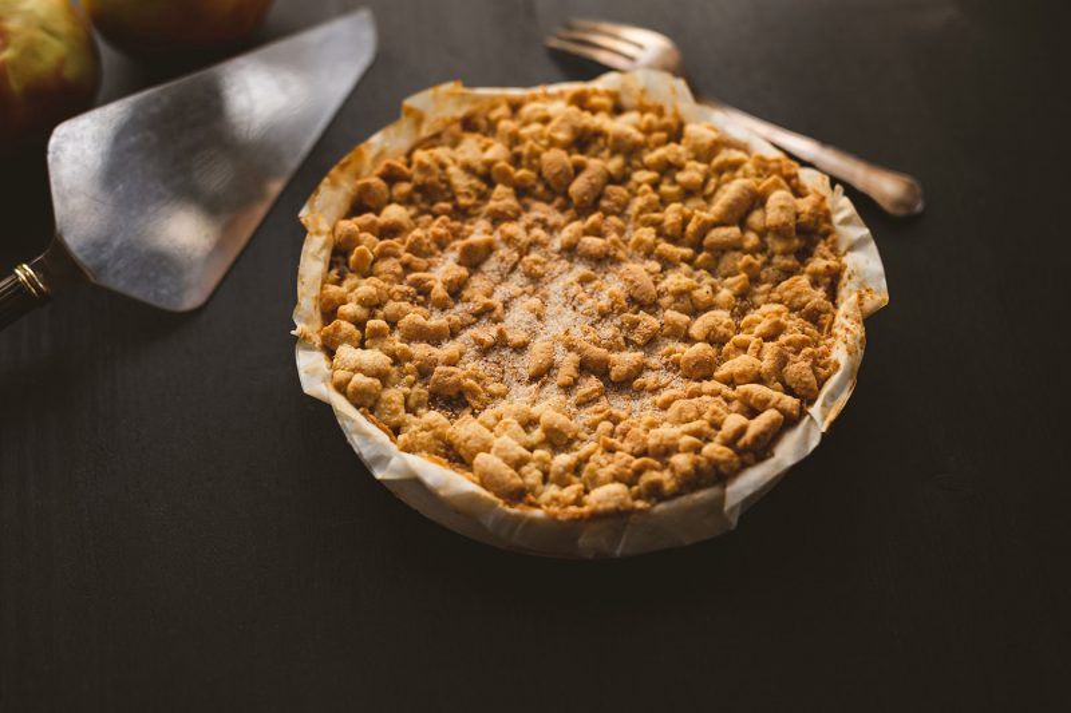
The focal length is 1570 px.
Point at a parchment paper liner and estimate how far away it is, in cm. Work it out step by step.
Location: (534, 525)
Edges: (297, 308), (844, 400)
Apparent size = √((844 - 297)² + (400 - 308)²) = 555 px
Actual size ≈ 19.1 cm
Depth = focal length · actual size / apparent size = 1570 · 19.1 / 555 = 54.0 cm
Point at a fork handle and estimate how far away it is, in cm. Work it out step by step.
Location: (837, 163)
Edges: (703, 99), (923, 204)
Apparent size = √((923 - 703)² + (204 - 99)²) = 244 px
Actual size ≈ 10.0 cm
Depth = focal length · actual size / apparent size = 1570 · 10.0 / 244 = 64.3 cm
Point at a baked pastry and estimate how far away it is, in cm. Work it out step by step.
Location: (580, 300)
Edges: (319, 288), (877, 300)
Apparent size = √((877 - 319)² + (300 - 288)²) = 558 px
Actual size ≈ 20.6 cm
Depth = focal length · actual size / apparent size = 1570 · 20.6 / 558 = 58.0 cm
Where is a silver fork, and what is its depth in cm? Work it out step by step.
Location: (668, 58)
Edges: (566, 23), (920, 205)
Apparent size = √((920 - 566)² + (205 - 23)²) = 398 px
Actual size ≈ 17.1 cm
Depth = focal length · actual size / apparent size = 1570 · 17.1 / 398 = 67.5 cm
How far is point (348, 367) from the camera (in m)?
0.55
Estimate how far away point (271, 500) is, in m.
0.57
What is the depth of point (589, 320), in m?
0.57
